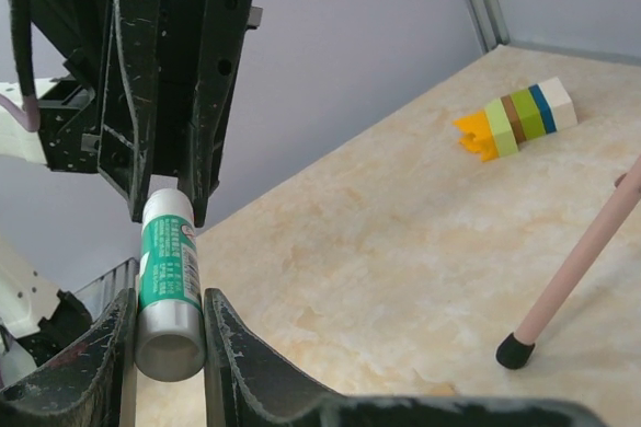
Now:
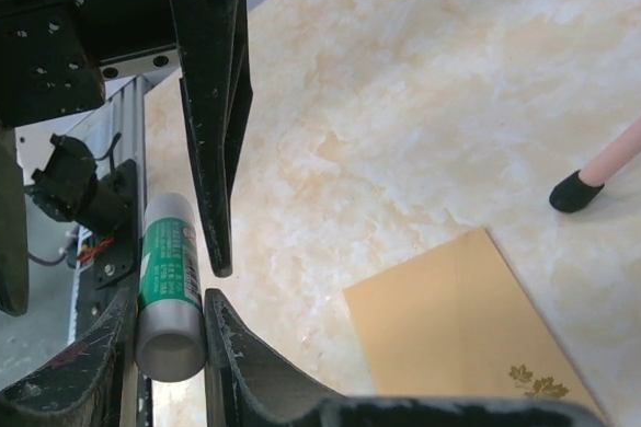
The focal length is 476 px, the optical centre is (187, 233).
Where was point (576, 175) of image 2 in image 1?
[512, 336]
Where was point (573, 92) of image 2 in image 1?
[498, 278]
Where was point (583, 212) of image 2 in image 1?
[524, 369]
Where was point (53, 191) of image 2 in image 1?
[51, 345]
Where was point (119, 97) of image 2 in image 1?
[112, 276]
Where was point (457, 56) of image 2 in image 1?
[406, 250]
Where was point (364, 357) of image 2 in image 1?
out of view
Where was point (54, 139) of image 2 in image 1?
[60, 298]
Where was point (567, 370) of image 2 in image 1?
out of view
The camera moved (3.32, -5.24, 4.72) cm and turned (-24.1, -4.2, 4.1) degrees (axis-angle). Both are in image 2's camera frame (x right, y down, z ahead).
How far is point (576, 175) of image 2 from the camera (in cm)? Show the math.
Same point in image 1: (512, 336)
Lens distortion: too large to triangulate
Depth: about 28.6 cm
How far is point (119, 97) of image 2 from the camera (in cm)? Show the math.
Same point in image 1: (112, 276)
Lens distortion: small
Corrected for the turn = (112, 276) rotated by (24.1, 4.2, -4.1) degrees = (141, 75)
Shift in x = 141 - 119 = 22 px
Pixels from centre = 141 - 187 = -46 px
Depth = (focal length * move right - pixels from centre * move ahead) / shift = (476 * 3.32 - (-46) * 4.72) / 22 = (1580.32 - (-217.12)) / 22 = 1797.44 / 22 = 81.7 cm
